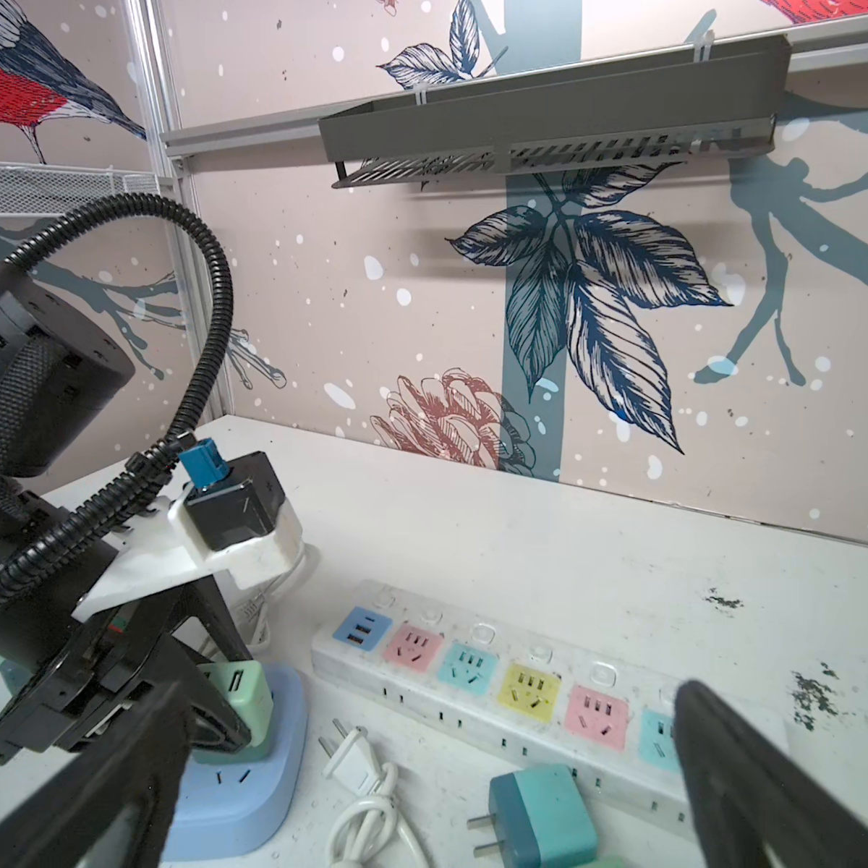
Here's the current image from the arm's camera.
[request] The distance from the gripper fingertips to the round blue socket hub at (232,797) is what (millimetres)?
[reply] ~238 millimetres
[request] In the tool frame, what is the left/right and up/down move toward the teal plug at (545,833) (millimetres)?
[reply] right by 59 millimetres, down by 191 millimetres
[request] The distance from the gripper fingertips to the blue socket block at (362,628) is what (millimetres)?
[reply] ~290 millimetres
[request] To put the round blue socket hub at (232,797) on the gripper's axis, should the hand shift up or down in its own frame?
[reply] down
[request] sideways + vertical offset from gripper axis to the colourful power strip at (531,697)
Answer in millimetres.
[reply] right by 66 millimetres, down by 195 millimetres
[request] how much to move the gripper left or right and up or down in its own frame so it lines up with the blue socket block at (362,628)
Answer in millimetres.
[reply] left by 48 millimetres, down by 203 millimetres
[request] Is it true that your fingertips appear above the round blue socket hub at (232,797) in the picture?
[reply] yes
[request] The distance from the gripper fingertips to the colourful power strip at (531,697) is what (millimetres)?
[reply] ~249 millimetres
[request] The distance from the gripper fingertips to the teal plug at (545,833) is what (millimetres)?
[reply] ~212 millimetres
